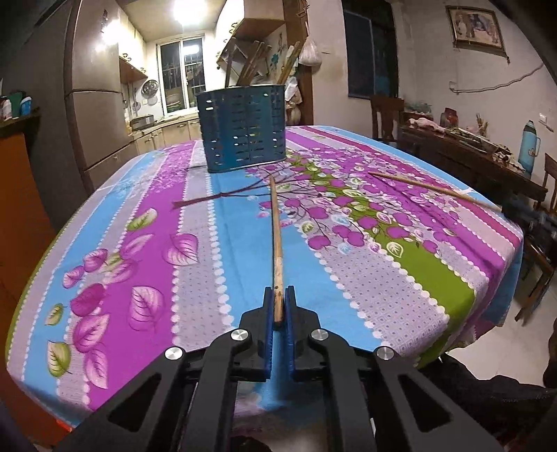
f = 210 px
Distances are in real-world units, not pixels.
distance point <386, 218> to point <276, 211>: 12 centimetres
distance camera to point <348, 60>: 129 centimetres
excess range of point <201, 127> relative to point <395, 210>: 8 centimetres
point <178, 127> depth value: 251 centimetres
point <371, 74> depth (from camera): 146 centimetres
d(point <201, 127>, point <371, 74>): 207 centimetres
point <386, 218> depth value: 21 centimetres
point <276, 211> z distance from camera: 22 centimetres
